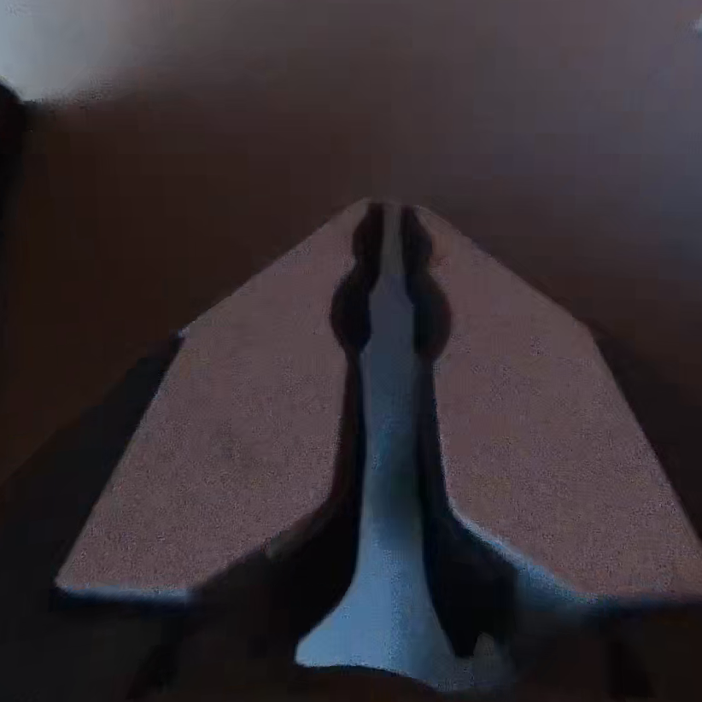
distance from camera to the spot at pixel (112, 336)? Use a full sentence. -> The range from the camera to the spot at pixel (112, 336) is 0.183 metres.
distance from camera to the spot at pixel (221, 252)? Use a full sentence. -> The range from the camera to the spot at pixel (221, 252) is 0.176 metres.
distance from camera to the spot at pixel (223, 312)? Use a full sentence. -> The range from the camera to the spot at pixel (223, 312) is 0.102 metres.
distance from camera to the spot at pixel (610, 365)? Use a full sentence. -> The range from the camera to the spot at pixel (610, 365) is 0.090 metres.
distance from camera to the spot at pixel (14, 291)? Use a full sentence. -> The range from the camera to the spot at pixel (14, 291) is 0.196 metres.
